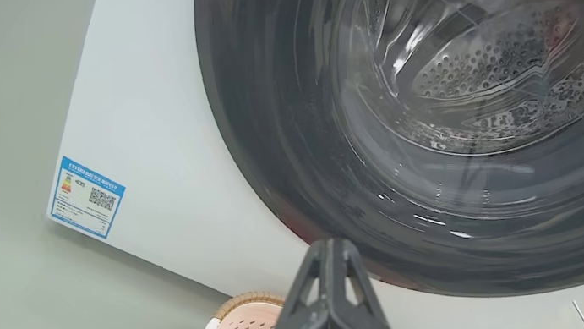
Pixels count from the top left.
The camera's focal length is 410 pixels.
The spot at (177, 233): more than 30 cm from the lens or not? Yes or no?
yes
Can you see whether the spot at (487, 327) or the spot at (332, 199) is farther from the camera?
the spot at (487, 327)
Measure the straight-line distance from the spot at (487, 327) to the spot at (237, 237).
36.9 cm
Hey, which is nearer the camera, the spot at (292, 15) or the spot at (237, 237)?
the spot at (292, 15)
